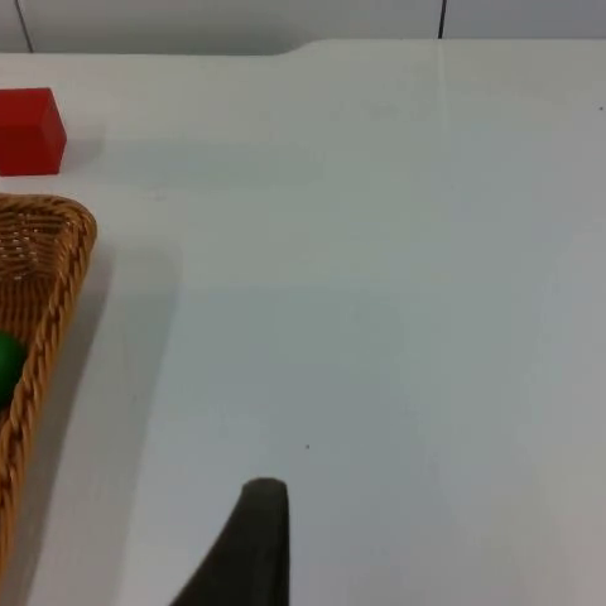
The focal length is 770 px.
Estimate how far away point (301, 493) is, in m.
0.43
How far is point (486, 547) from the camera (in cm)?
40.6
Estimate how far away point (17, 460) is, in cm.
38.1
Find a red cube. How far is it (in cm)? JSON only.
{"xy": [20, 126], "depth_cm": 58.2}
